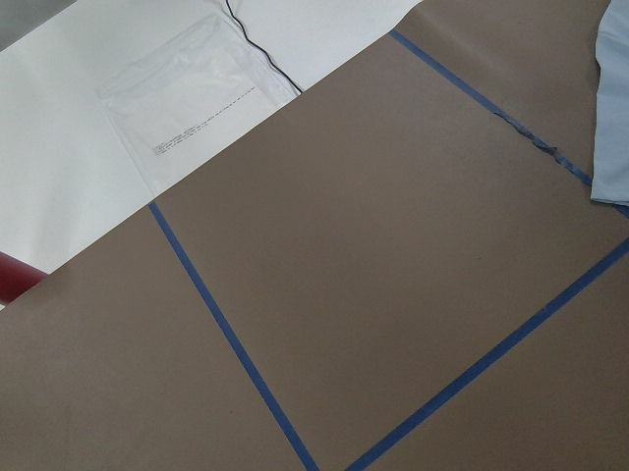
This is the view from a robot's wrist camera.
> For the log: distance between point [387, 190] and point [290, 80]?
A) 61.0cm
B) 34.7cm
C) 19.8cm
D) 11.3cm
B)
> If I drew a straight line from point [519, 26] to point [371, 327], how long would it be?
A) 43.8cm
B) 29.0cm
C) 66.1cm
A)
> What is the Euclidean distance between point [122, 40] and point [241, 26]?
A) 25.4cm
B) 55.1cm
A)
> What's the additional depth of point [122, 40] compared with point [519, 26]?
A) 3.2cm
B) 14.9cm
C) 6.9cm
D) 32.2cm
D)
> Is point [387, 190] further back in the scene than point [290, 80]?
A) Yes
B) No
B)
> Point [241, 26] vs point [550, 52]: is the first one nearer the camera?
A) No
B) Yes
A)
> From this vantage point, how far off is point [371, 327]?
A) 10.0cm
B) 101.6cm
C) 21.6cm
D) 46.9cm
D)
